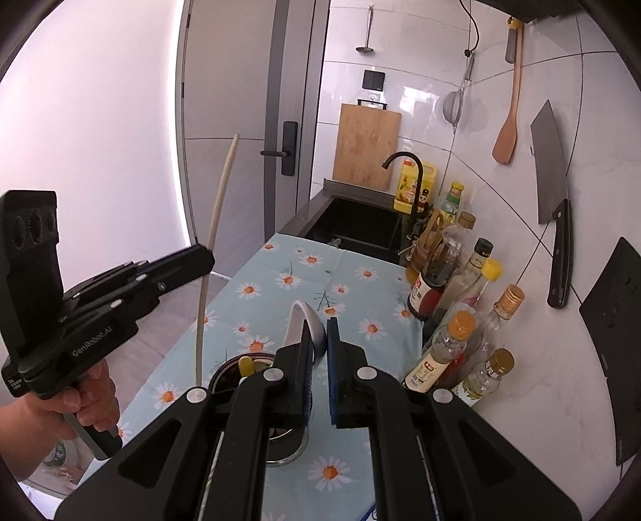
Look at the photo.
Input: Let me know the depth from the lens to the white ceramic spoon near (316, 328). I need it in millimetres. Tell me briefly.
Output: That's 114 mm.
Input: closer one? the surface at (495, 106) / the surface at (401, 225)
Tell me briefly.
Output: Looks like the surface at (495, 106).
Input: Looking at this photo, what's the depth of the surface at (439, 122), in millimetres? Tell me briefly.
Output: Maybe 793 mm.
